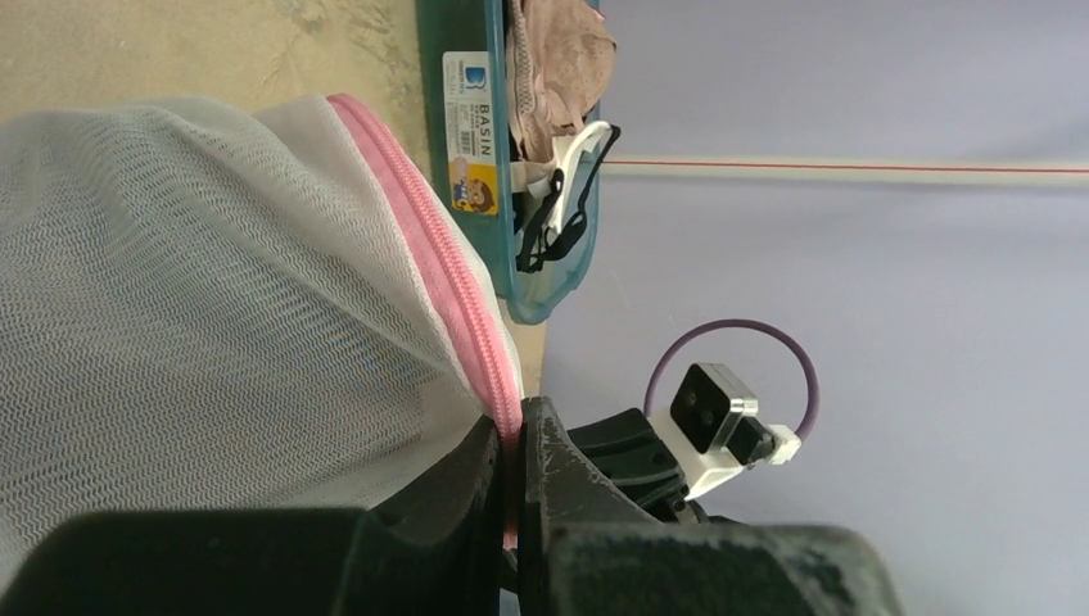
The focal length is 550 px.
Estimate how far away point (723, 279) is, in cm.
74.2
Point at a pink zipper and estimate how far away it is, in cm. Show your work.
Position in the image: (455, 294)
Edges: (423, 278), (465, 257)
Size in pixels = √((465 − 423)² + (278 − 257)²) = 47 px
Actual size ≈ 1.0 cm
Distance = focal length × actual size / size in pixels = 550 × 1.0 / 47 = 11.7 cm
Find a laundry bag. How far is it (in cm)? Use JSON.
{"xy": [258, 356], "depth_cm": 14.0}
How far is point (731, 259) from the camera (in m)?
0.74
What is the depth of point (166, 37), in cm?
26.2
